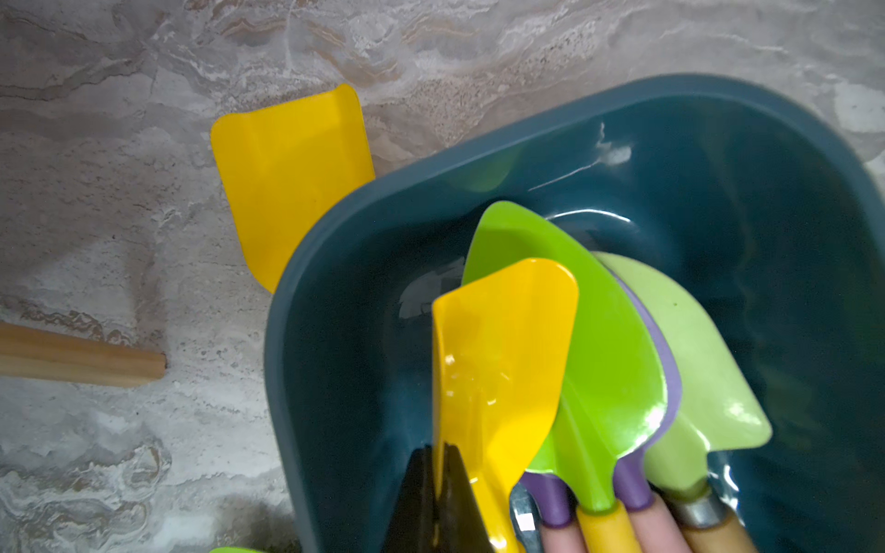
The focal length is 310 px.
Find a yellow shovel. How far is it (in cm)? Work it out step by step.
Pixel: (293, 158)
Endpoints: (231, 208), (373, 171)
Apparent span = √((373 − 231)² + (208 − 171)²) = 147 px
Real span ≈ 6.2 cm
Distance = focal length × real span / apparent span = 310 × 6.2 / 147 = 13.1 cm
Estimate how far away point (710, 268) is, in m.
0.119
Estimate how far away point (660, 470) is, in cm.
12.2
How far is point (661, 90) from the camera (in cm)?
7.9
